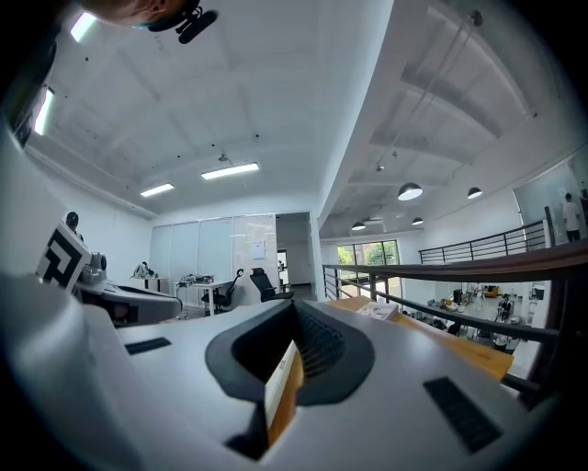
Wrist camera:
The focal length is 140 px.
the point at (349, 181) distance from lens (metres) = 4.02
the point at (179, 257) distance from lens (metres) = 3.26
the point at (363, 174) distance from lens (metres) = 3.65
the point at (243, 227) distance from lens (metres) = 3.38
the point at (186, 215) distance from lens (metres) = 3.52
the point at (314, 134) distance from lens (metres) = 2.61
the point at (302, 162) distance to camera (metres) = 3.36
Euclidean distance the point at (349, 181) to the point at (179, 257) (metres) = 5.54
